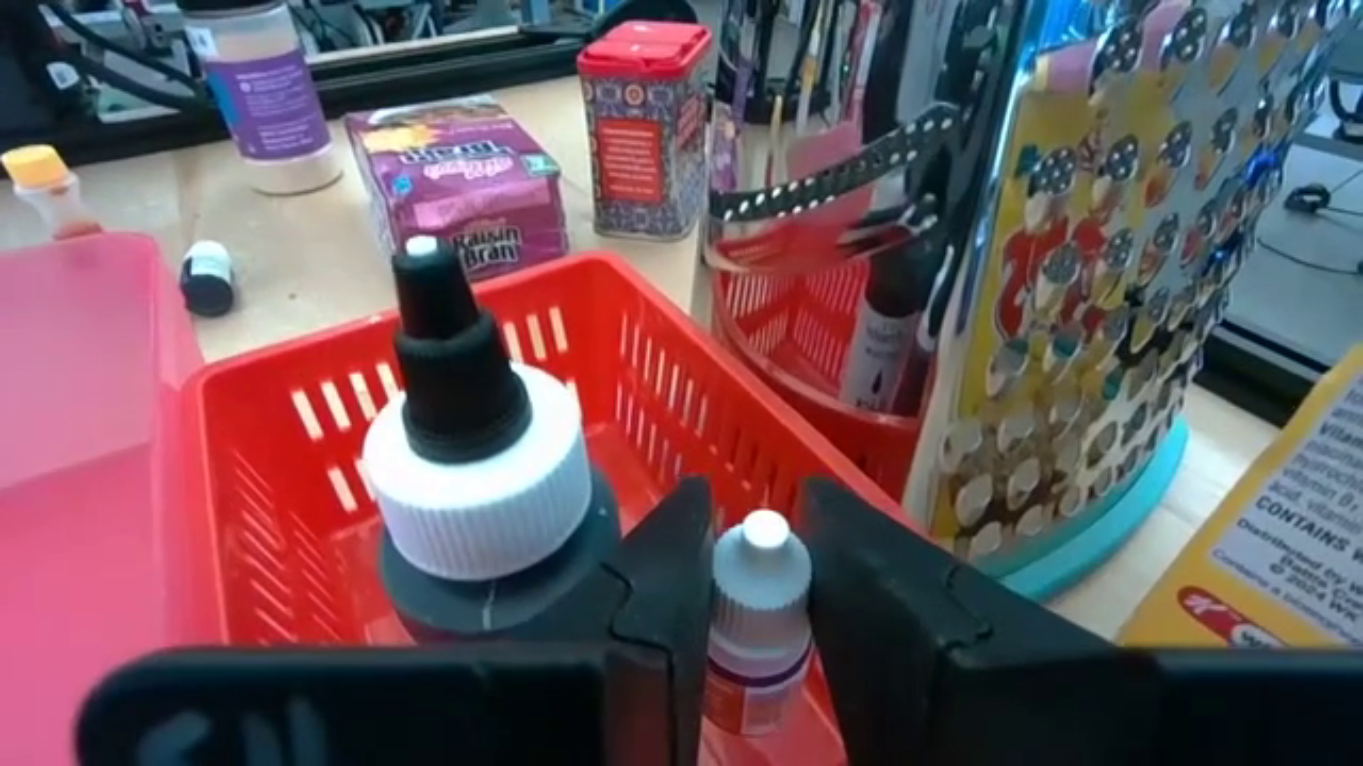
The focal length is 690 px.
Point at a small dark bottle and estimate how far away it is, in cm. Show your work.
Position in the image: (499, 511)
Opposite edges: (367, 470), (569, 394)
Size in the image = √((569 − 367)² + (470 − 394)²) = 216 px
Real size ≈ 2.5 cm
Distance = focal length × real size ÷ size in the image = 690 × 2.5 ÷ 216 = 8.0 cm
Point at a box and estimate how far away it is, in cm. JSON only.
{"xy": [456, 169], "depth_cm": 28.0}
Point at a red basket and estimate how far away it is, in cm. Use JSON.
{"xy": [684, 415], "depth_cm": 17.8}
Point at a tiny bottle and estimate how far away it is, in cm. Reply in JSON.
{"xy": [45, 179], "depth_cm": 25.2}
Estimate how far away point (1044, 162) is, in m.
0.10
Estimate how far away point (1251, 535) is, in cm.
9.8
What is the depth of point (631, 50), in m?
0.28
